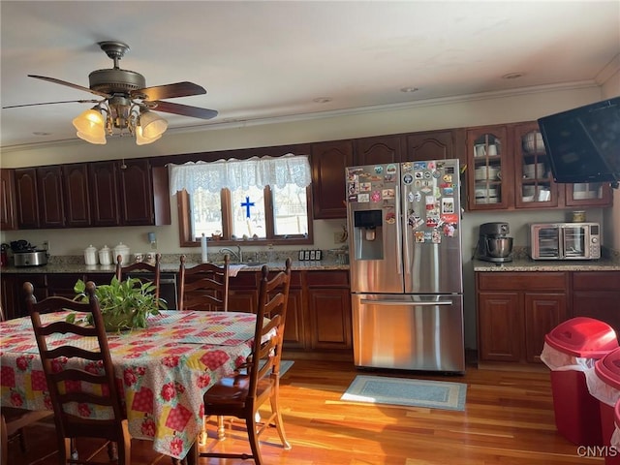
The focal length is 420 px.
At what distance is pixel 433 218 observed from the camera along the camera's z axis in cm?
335

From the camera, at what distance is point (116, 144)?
16.2 feet

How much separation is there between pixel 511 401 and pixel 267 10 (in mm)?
2904

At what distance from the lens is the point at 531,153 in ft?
11.8

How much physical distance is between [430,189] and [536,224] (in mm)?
1050

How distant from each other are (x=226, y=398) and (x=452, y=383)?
77.4 inches

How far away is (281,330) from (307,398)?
3.48ft

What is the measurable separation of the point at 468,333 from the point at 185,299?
2592mm

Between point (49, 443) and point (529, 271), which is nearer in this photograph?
point (49, 443)

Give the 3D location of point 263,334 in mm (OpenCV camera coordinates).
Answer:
(-227, 504, 2090)

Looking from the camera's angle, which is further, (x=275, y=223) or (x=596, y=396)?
(x=275, y=223)

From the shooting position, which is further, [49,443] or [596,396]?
[49,443]

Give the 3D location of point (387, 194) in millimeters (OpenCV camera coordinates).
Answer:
(632, -310, 3436)

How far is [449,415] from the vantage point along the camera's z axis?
278cm

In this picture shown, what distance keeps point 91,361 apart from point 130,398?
25 cm

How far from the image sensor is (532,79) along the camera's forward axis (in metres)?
3.50

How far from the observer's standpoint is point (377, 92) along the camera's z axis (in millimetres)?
3666

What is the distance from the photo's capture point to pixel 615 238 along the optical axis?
11.3 ft

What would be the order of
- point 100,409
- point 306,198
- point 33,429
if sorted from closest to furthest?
point 100,409
point 33,429
point 306,198

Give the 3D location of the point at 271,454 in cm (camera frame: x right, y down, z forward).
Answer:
(-22, 126, 241)

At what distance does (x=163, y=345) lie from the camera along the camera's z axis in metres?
2.00

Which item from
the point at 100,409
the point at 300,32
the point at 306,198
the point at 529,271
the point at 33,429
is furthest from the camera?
the point at 306,198

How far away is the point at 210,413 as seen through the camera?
2084 mm
